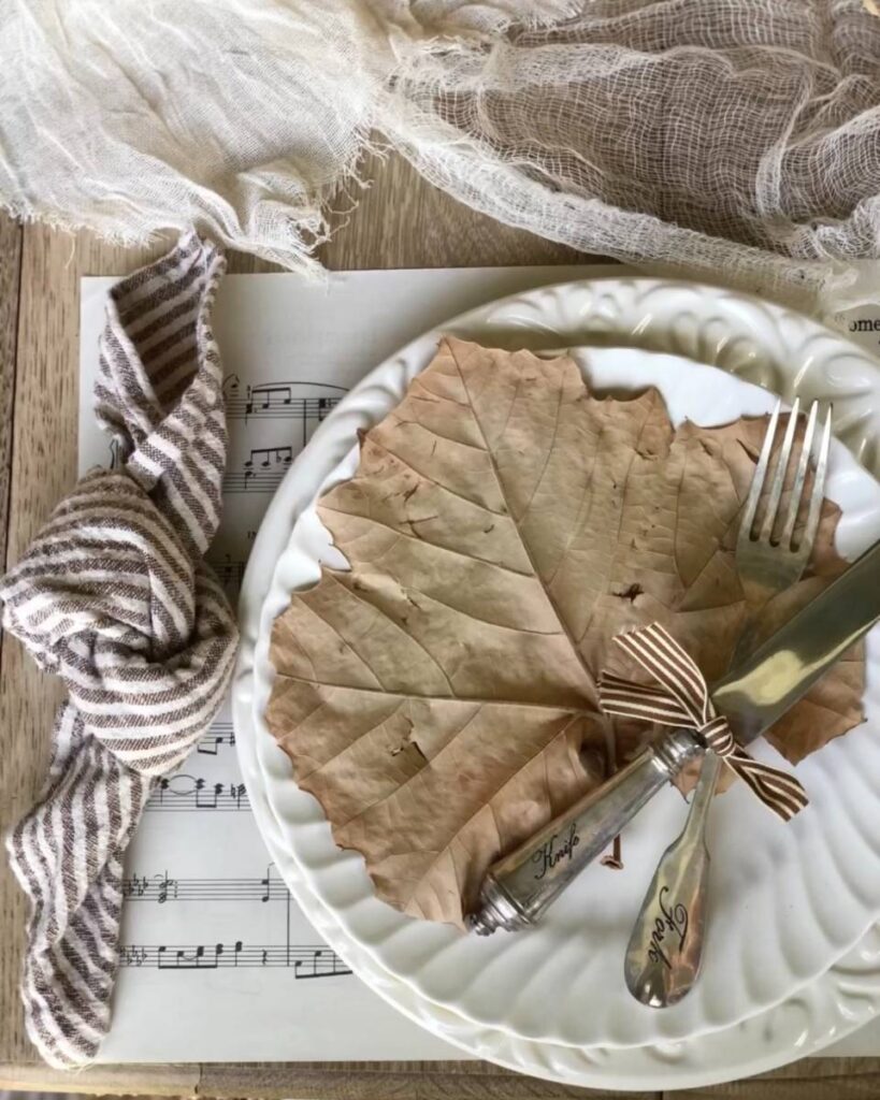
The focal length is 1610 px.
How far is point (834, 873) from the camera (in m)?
0.522
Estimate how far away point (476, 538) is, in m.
0.541
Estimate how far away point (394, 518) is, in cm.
54.4
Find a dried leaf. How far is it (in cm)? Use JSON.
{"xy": [509, 611], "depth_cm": 53.5}
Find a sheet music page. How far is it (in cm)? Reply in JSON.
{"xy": [200, 811], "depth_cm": 58.0}
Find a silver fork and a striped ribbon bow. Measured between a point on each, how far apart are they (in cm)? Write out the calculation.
Silver fork: at (690, 858), depth ≈ 51.6 cm
Striped ribbon bow: at (691, 713), depth ≈ 50.2 cm
Offset in the image plane ≈ 4.8 cm
Depth offset = 51.6 - 50.2 = 1.4 cm
Straight-line distance = √(offset in the image plane² + depth offset²) = √(4.8² + 1.4²) = 5.0 cm
